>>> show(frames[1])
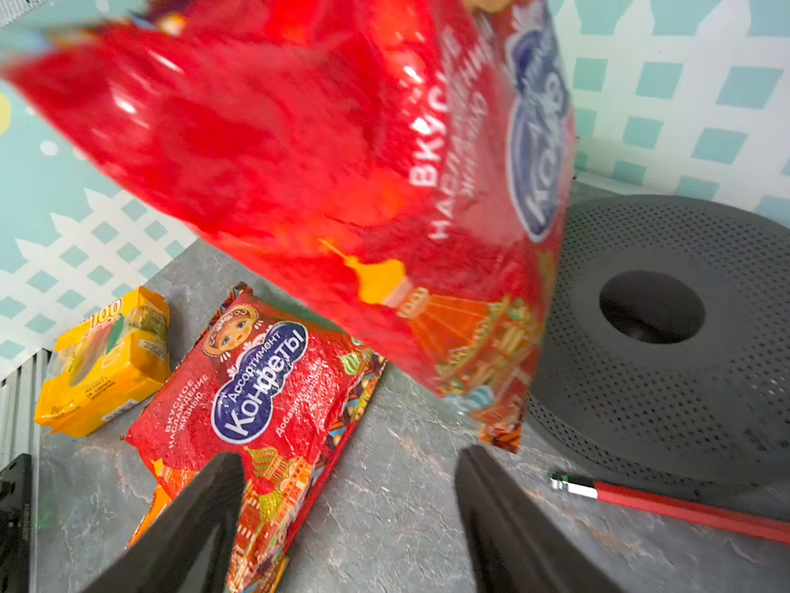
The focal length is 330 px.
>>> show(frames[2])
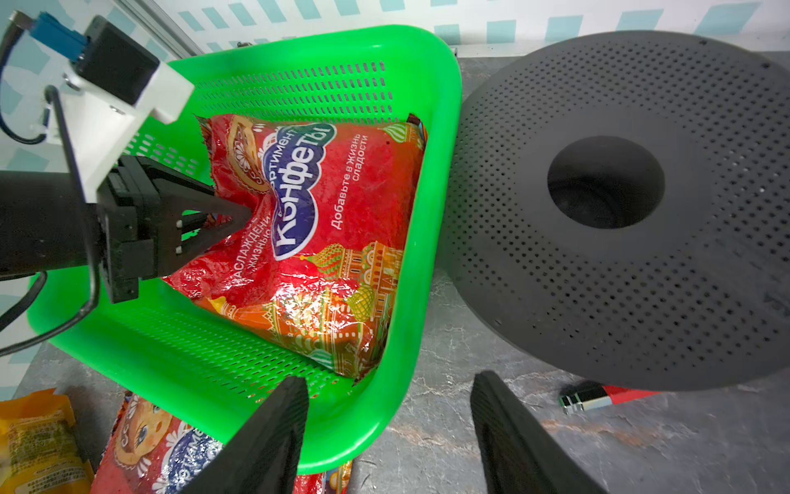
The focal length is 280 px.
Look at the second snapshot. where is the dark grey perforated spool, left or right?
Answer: right
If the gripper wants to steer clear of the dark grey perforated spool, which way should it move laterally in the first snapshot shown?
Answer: left
